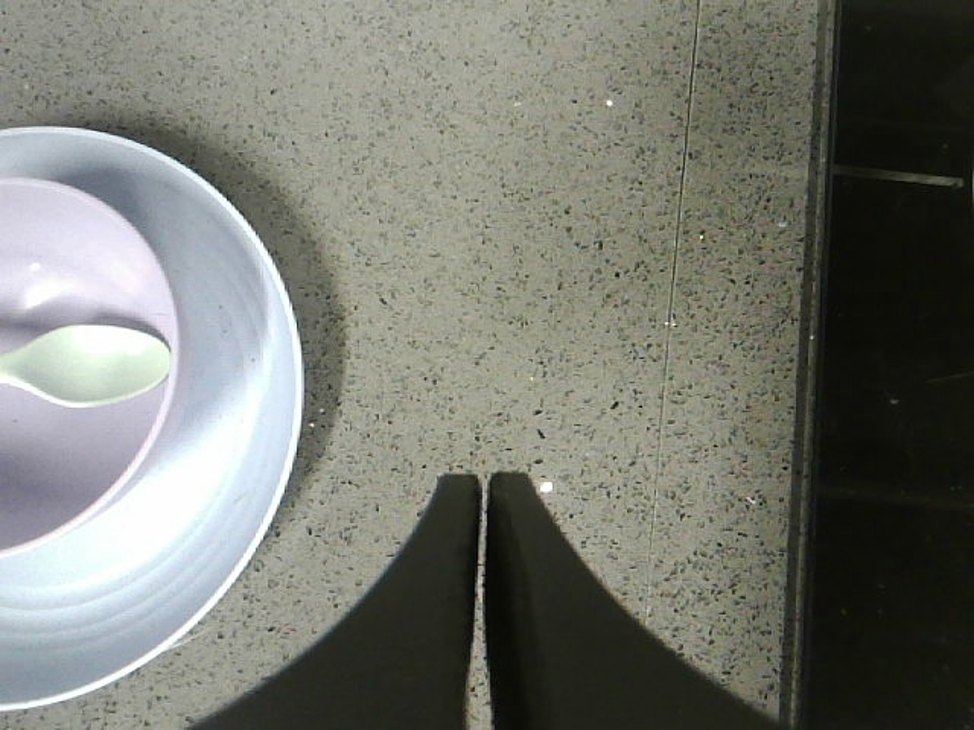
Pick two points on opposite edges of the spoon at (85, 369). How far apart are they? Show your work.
True size ≈ 3.4 cm
Edge pixels: (85, 324), (85, 406)
Size in the image = 406 − 324 = 82 px
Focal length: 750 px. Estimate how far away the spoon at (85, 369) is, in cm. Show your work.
Depth = focal length × true size ÷ size in the image = 750 × 3.4 ÷ 82 = 31.1 cm
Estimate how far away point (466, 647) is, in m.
0.082
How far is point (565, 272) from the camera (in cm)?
32.3
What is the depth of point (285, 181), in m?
0.335
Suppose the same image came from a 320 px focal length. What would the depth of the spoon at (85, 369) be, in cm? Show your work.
Depth = focal length × true size ÷ size in the image = 320 × 3.4 ÷ 82 = 13.3 cm
